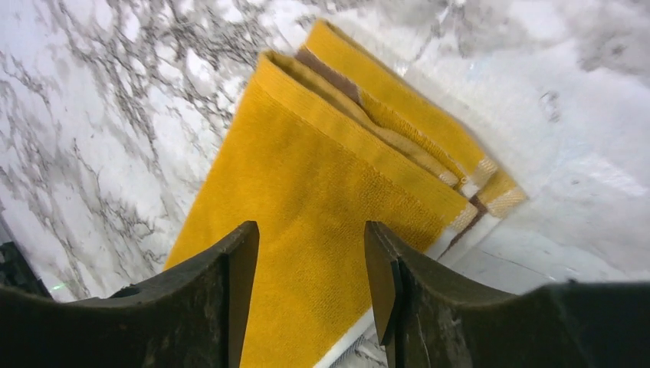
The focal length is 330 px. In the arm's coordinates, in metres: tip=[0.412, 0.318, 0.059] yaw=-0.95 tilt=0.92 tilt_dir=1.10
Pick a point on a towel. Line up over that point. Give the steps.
Towel: at (321, 169)
Spot straight below the gripper: (340, 218)
Gap right in the picture ≈ -0.008 m
Gap up in the picture ≈ 0.025 m
Picture right, in the arm's axes = (cos(yaw), sin(yaw)) = (cos(-0.95), sin(-0.95)) = (0.582, -0.813)
Picture up, in the arm's axes = (-sin(yaw), cos(yaw)) = (0.813, 0.582)
Move = gap right × picture right + gap up × picture up = -0.008 × (0.582, -0.813) + 0.025 × (0.813, 0.582) = (0.016, 0.021) m
New position = tip + move = (0.412, 0.318) + (0.016, 0.021) = (0.428, 0.339) m
Distance to move = √(0.016² + 0.021²) = 0.026 m
Already lined up (within 0.02 m)? 0.026 ≥ 0.02, so no
